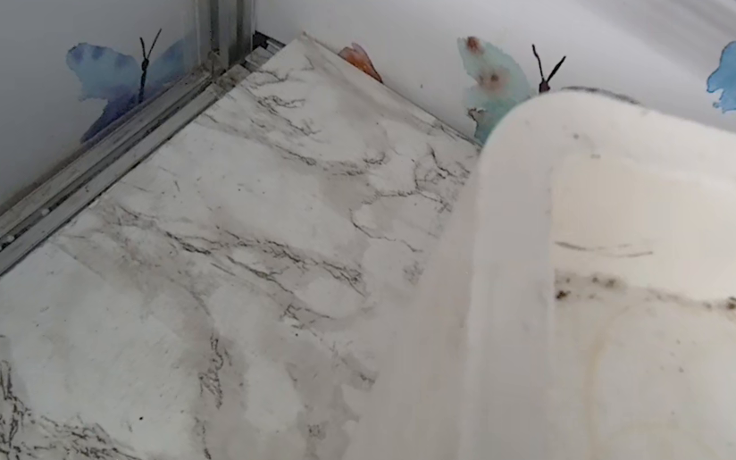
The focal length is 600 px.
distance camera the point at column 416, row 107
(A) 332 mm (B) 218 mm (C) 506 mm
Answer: C
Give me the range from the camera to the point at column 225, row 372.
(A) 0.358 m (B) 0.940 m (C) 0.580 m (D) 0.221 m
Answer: A
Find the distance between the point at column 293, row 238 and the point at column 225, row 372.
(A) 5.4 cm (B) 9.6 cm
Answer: B
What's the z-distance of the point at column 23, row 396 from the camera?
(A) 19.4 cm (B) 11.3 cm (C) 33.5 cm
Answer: C
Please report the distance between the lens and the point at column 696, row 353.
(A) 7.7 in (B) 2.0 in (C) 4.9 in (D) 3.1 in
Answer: C
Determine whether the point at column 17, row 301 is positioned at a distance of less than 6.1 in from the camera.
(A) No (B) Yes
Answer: A
